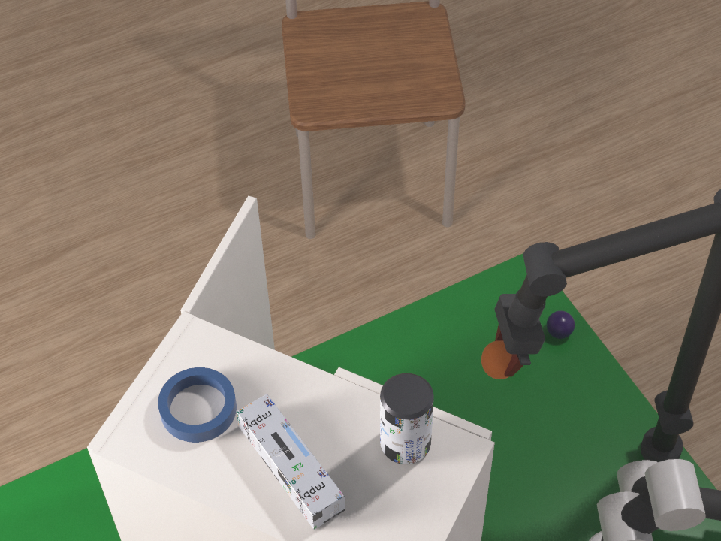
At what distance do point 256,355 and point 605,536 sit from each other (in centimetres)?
77.1

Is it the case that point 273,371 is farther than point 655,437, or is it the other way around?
point 655,437

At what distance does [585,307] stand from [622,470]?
45.85 inches

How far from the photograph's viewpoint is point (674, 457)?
8.008 ft

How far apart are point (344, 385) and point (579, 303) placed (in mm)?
1798

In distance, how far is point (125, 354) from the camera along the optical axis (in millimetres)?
3371

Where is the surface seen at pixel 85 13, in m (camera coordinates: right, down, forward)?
(-0.875, -0.818, 4.154)

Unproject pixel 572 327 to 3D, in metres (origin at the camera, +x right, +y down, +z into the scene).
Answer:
(0.424, 0.113, 2.613)

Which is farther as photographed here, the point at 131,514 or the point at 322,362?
the point at 322,362

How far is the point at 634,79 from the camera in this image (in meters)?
3.944

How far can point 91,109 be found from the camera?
3899 mm

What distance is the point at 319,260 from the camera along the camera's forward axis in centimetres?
354.6

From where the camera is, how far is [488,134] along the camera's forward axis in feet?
12.523

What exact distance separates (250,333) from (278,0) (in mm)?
2271

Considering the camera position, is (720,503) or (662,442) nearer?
(720,503)

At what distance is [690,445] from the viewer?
3189 mm

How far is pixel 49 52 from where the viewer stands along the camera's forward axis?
404.7 centimetres

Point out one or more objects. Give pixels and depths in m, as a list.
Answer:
- box [291, 461]: 1.643 m
- ball [560, 324]: 2.603 m
